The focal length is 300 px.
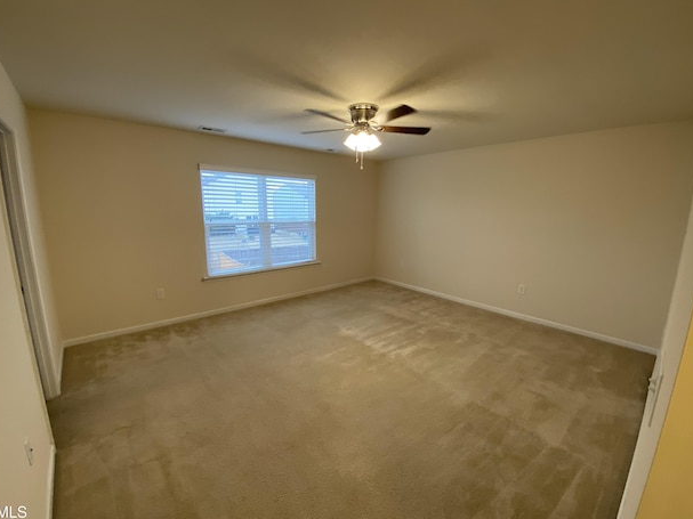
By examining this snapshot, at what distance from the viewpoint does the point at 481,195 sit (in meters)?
4.25

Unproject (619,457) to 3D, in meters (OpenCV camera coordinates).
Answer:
(1.66, 1.20, 1.77)

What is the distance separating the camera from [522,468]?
5.60 ft

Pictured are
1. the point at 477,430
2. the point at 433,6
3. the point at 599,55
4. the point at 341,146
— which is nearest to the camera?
the point at 433,6

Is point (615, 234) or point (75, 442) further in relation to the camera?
point (615, 234)

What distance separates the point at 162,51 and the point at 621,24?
2.33 m

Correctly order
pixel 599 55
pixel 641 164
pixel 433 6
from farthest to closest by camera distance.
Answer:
pixel 641 164
pixel 599 55
pixel 433 6

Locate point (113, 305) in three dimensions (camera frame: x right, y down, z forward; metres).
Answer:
(-2.59, 0.51, 3.36)

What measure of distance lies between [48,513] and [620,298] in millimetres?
4814

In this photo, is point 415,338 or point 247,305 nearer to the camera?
point 415,338

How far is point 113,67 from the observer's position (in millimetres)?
1928

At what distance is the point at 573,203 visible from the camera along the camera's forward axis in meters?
3.45

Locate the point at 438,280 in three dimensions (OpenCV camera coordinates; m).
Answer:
(1.54, 0.34, 4.93)

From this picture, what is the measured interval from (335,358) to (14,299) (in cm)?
223

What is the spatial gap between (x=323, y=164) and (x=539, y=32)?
3.69m

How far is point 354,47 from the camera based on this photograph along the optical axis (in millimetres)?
1638

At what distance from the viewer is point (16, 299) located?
155 cm

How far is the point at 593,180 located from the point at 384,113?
2.51 m

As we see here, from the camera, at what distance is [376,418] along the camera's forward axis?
212cm

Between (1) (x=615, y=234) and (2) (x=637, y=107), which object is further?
(1) (x=615, y=234)

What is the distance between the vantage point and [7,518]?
956 millimetres

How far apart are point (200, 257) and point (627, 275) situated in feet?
16.3

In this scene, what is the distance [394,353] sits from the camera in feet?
9.99
